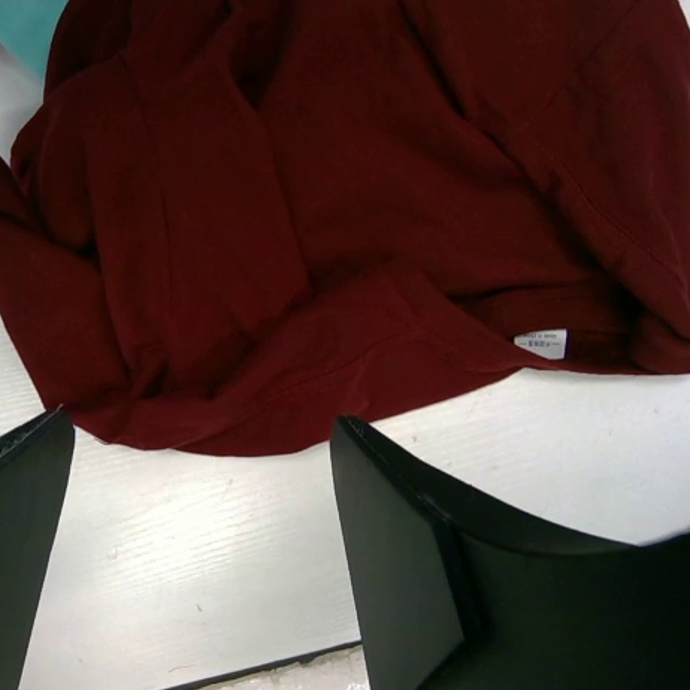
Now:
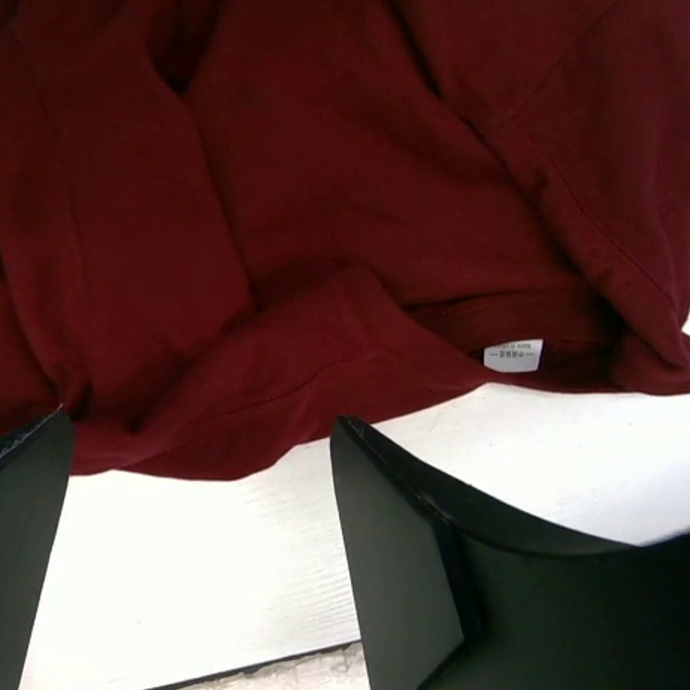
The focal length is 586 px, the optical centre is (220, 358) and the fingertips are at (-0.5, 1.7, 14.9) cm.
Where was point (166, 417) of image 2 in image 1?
[232, 393]
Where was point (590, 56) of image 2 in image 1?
[589, 78]
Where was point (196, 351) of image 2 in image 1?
[260, 331]
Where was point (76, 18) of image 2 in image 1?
[174, 47]
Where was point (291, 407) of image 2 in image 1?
[347, 379]
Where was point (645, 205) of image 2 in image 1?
[649, 201]
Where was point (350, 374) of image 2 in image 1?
[397, 353]
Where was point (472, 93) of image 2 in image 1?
[491, 110]
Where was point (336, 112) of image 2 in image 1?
[378, 129]
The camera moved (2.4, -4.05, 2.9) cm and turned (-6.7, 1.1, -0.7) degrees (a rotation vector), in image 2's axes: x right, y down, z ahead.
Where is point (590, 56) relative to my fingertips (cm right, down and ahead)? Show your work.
Match in image 1: (589, 78)
Lens distortion: small
Corrected for the turn = (589, 78) rotated by (6.7, -1.1, 0.7) degrees = (601, -3)
Disparity in y = -3 - 56 = -59 px
Pixels from centre = -3 - 358 = -361 px
Depth = (focal length × move down - pixels from centre × move ahead) / disparity = (586 × (-4.05) - (-361) × 2.9) / (-59) = (-2373.3 - (-1046.9)) / (-59) = -1326.4 / (-59) = 22.5 cm
Right of the camera ≈ 14.5 cm
Down from the camera ≈ -11.8 cm
From the fingertips = (right, down, depth) - fingertips = (14.5, -11.8, 22.5) - (-0.5, 1.7, 14.9) = (15.0, -13.5, 7.6) cm
Would the fingertips close on that exact spot? no
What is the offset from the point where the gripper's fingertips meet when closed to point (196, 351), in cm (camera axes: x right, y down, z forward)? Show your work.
Match in image 1: (260, 331)
Lens distortion: small
Corrected for the turn = (260, 331) rotated by (6.7, -1.1, 0.7) degrees = (250, 262)
Disparity in y = 262 - 351 = -89 px
Pixels from centre = 262 - 358 = -96 px
Depth = (focal length × move down - pixels from centre × move ahead) / disparity = (586 × (-4.05) - (-96) × 2.9) / (-89) = (-2373.3 - (-278.4)) / (-89) = -2094.9 / (-89) = 23.5 cm
Right of the camera = (x - centre x) × depth / focal length = (196 - 220) × 23.5 / 586 = -1.0 cm
Down from the camera = (y - centre y) × depth / focal length = (351 - 358) × 23.5 / 586 = -0.3 cm
From the fingertips = (right, down, depth) - fingertips = (-1.0, -0.3, 23.5) - (-0.5, 1.7, 14.9) = (-0.5, -2.0, 8.6) cm
Would the fingertips close on that exact spot? no
